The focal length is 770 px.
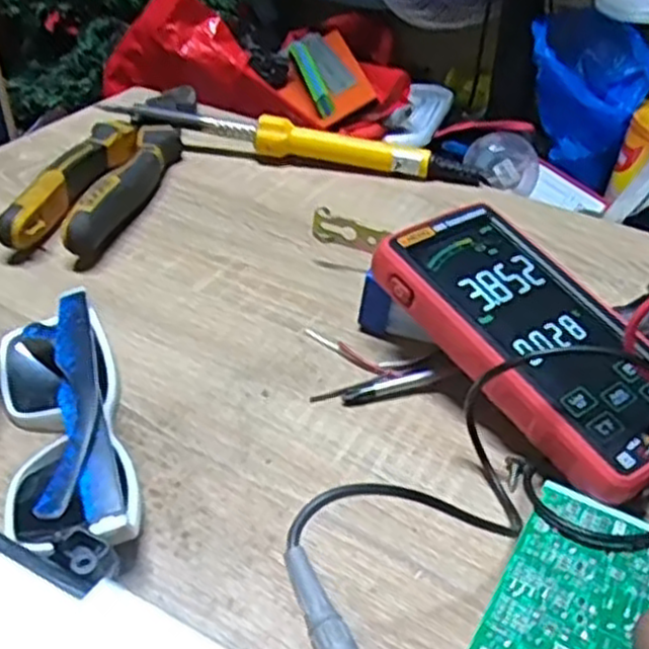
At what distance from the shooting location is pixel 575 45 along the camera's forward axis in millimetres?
1104

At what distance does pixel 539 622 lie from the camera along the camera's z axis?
0.240 metres

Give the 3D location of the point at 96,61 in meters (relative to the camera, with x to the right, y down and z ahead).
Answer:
(-0.308, -0.355, 1.047)

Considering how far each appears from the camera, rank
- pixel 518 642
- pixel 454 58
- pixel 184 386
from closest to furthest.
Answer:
pixel 518 642 → pixel 184 386 → pixel 454 58

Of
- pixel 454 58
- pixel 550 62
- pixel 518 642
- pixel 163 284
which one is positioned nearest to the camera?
pixel 518 642

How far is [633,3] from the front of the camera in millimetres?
1076

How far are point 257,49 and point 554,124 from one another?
45.2cm

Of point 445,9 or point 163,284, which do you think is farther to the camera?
point 445,9

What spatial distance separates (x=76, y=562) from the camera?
0.805ft

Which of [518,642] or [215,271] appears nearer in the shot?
[518,642]

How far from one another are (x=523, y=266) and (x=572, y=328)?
0.125 feet

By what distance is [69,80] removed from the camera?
3.425 feet

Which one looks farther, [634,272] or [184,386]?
[634,272]

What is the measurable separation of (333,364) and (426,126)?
0.813m

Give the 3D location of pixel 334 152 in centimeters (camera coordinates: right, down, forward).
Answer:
(0.7, -11.4, 51.4)

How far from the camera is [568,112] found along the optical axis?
3.578 feet

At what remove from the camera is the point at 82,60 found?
3.438 feet

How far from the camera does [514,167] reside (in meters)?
0.940

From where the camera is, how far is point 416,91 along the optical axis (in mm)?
1223

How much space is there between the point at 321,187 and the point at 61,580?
32.7 centimetres

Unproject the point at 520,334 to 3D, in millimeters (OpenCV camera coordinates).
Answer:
(83, 4, 325)

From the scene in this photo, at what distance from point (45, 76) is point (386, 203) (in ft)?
2.491

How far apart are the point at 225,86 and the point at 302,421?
2.291 ft
